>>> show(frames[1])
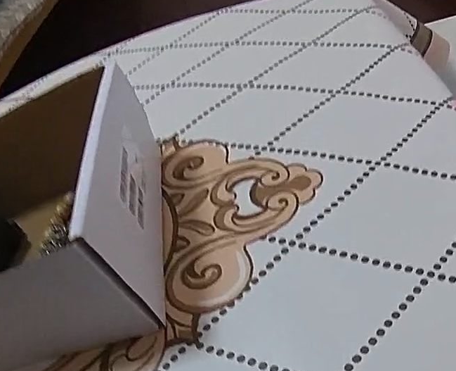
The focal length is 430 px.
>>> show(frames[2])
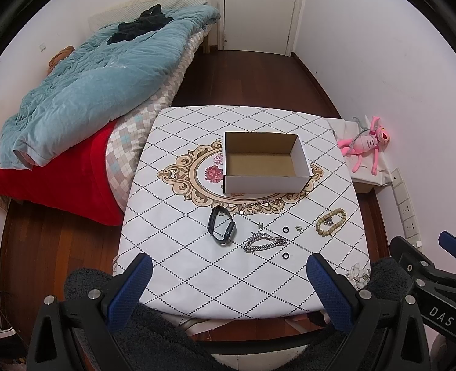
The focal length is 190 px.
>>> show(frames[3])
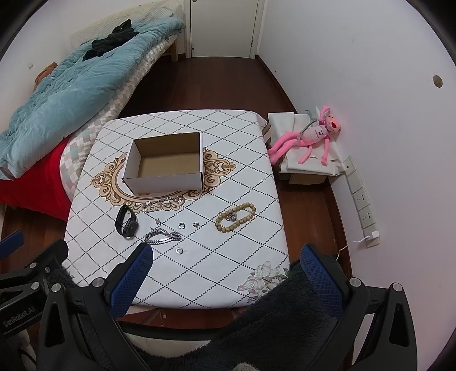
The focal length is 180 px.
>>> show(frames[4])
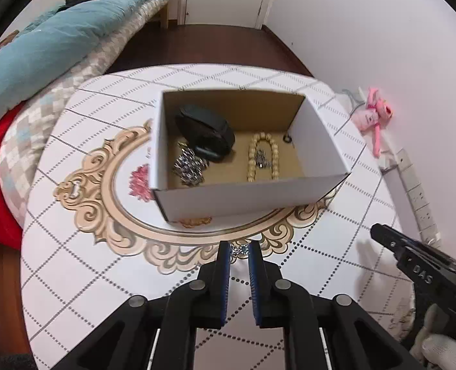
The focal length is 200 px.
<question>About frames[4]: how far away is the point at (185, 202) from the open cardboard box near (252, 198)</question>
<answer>approx. 59 mm</answer>
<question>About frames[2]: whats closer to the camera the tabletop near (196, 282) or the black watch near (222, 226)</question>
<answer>the tabletop</answer>
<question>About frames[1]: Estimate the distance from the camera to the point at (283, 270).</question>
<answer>approx. 186 mm</answer>
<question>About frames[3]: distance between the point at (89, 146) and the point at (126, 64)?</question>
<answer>approx. 482 mm</answer>
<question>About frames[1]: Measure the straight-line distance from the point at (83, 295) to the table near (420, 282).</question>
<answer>approx. 136 mm</answer>
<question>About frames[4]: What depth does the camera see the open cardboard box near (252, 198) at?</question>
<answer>approx. 175 mm</answer>
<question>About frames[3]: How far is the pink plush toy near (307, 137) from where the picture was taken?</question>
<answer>approx. 822 mm</answer>
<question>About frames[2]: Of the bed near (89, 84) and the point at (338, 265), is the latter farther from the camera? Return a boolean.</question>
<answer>false</answer>
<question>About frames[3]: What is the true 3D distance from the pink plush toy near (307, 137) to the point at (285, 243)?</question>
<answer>approx. 680 mm</answer>
